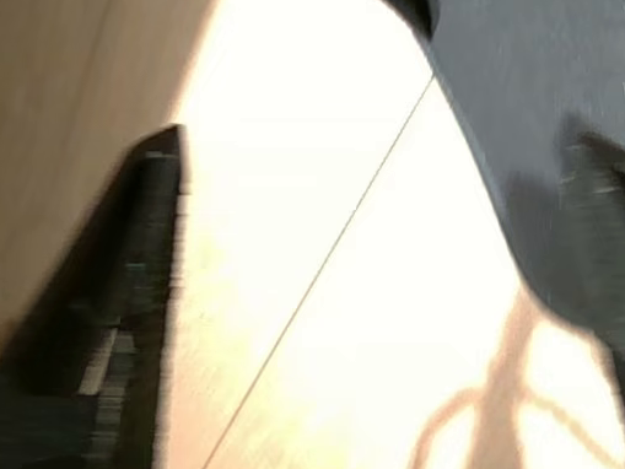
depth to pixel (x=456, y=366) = 310 mm
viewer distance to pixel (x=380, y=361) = 336 mm
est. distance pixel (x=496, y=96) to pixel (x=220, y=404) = 240 mm
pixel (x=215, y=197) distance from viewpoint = 392 mm
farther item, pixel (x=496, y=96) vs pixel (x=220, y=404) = Pixel (x=220, y=404)
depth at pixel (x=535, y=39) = 234 mm
